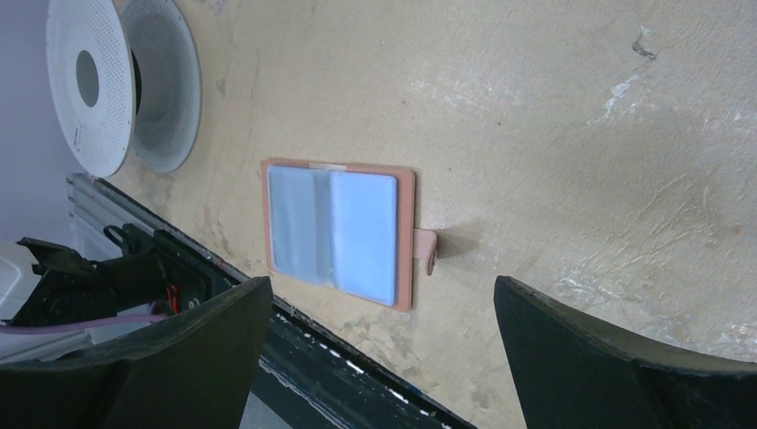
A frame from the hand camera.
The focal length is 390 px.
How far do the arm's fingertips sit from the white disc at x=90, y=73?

424 mm

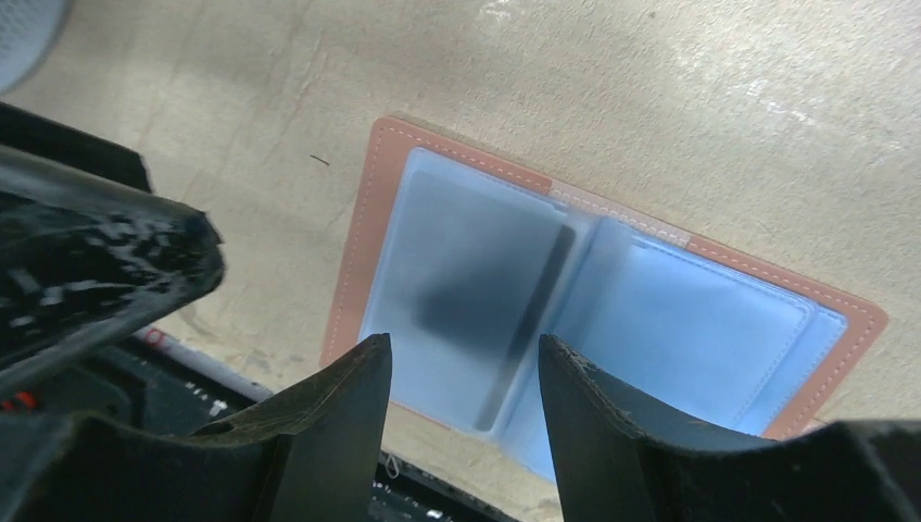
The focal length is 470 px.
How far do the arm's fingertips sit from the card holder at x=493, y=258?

31 mm

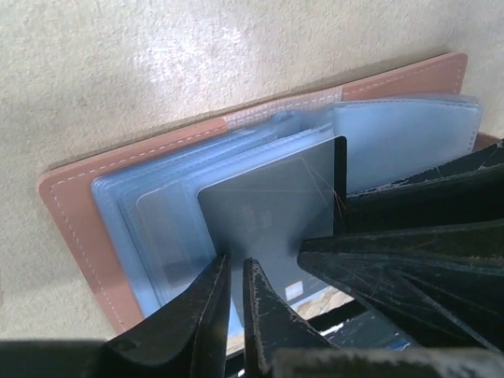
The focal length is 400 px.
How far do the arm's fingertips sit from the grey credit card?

26 mm

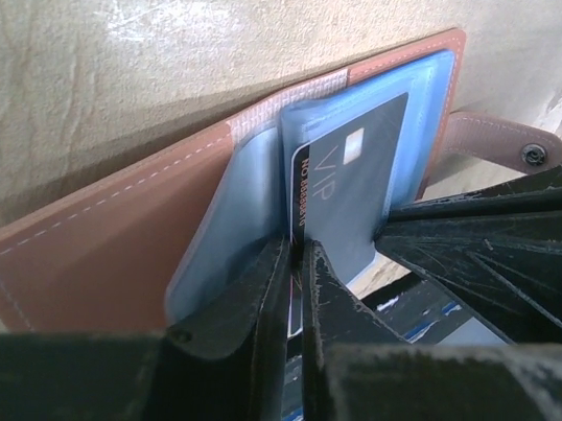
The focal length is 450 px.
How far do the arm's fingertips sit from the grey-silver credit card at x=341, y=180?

27 mm

